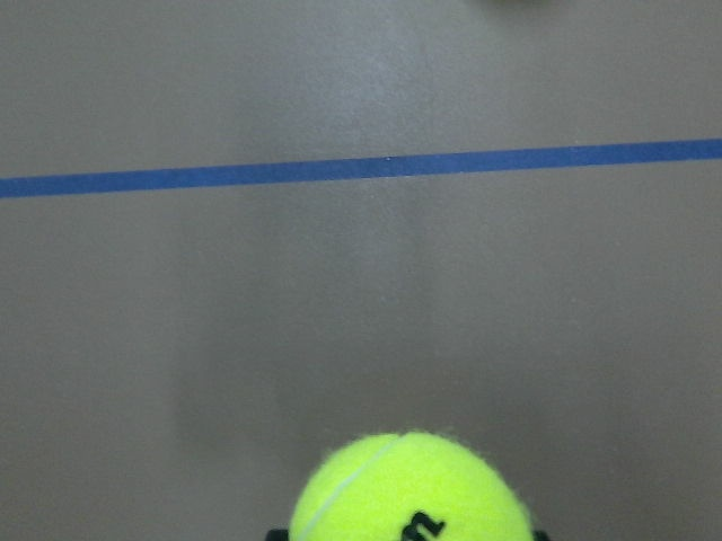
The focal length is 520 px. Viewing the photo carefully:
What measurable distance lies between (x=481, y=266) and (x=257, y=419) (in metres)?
0.13

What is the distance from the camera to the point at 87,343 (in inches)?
9.73

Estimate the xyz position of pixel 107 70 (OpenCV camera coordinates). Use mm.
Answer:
(-139, -109, 285)

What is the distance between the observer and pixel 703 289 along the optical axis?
9.51 inches

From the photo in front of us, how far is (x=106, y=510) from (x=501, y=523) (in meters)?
0.19

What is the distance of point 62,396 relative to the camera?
0.791 feet

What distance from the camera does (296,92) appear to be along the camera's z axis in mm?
277

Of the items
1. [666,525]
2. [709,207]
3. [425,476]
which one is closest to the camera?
[425,476]

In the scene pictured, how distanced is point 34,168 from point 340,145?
0.16m

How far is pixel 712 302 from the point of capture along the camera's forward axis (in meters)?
0.24

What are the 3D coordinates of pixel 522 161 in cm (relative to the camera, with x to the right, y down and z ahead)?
(8.1, -5.4, 26.1)

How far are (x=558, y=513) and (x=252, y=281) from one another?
0.560 ft

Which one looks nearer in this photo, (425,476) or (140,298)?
(425,476)

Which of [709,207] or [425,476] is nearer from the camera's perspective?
[425,476]

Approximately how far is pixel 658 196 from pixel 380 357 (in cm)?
15.7

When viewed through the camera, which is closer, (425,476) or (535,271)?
(425,476)

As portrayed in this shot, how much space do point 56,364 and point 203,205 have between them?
0.10 meters

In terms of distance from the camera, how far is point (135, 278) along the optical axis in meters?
0.25

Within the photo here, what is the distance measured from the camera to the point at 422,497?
119 mm

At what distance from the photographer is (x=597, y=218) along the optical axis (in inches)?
9.93

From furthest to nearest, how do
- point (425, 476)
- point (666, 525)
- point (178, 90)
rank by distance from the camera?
point (178, 90) > point (666, 525) > point (425, 476)

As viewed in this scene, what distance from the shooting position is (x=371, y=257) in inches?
9.93

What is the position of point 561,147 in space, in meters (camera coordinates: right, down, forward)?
(0.101, -0.061, 0.262)
